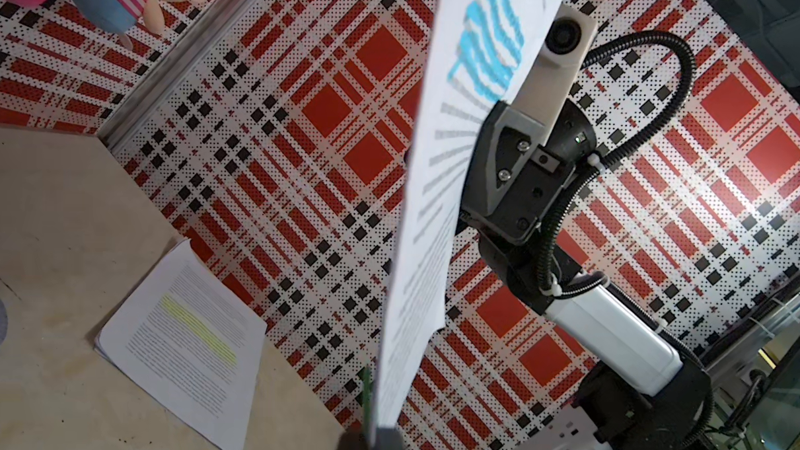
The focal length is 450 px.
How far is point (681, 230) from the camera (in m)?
0.77
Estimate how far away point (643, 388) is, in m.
0.45
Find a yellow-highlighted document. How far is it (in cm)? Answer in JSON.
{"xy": [181, 336], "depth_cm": 61.1}
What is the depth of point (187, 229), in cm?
88.3
